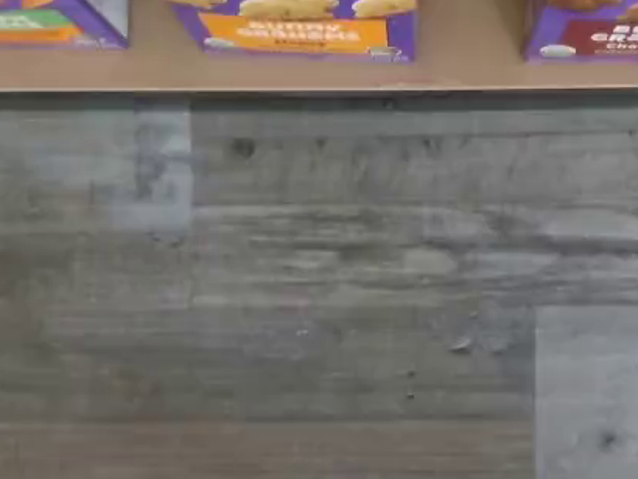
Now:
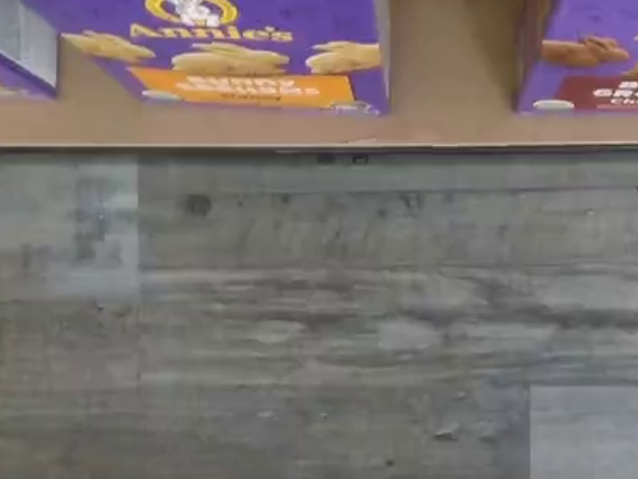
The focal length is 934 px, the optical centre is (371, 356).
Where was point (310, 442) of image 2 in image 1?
[342, 356]
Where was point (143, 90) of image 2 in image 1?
[207, 38]
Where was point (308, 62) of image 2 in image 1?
[354, 7]
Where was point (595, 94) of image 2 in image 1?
[593, 38]
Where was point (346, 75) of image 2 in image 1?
[384, 19]
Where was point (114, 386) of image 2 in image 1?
[169, 307]
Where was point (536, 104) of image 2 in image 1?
[542, 50]
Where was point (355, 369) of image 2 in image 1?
[381, 292]
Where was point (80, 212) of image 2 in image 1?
[140, 154]
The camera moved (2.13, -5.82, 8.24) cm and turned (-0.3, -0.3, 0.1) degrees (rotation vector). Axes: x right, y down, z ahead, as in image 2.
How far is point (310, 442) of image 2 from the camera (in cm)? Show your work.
In image 1: (342, 356)
Lens distortion: small
Corrected for the turn = (342, 356) rotated by (0.3, 0.3, -0.1) degrees = (347, 351)
Shift in y = 351 - 442 = -91 px
Pixels from centre = 351 - 356 = -5 px
Depth = (focal length * move down - pixels from centre * move ahead) / shift = (934 * (-5.82) - (-5) * 8.24) / (-91) = (-5435.88 - (-41.2)) / (-91) = -5394.68 / (-91) = 59.3 cm
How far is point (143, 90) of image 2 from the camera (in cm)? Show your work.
In image 1: (207, 38)
Lens distortion: small
Corrected for the turn = (207, 38) rotated by (0.3, 0.3, -0.1) degrees = (211, 33)
Shift in x = 211 - 143 = 68 px
Pixels from centre = 211 - 371 = -160 px
Depth = (focal length * move right - pixels from centre * move ahead) / shift = (934 * 2.13 - (-160) * 8.24) / 68 = (1989.42 - (-1318.4)) / 68 = 3307.82 / 68 = 48.6 cm
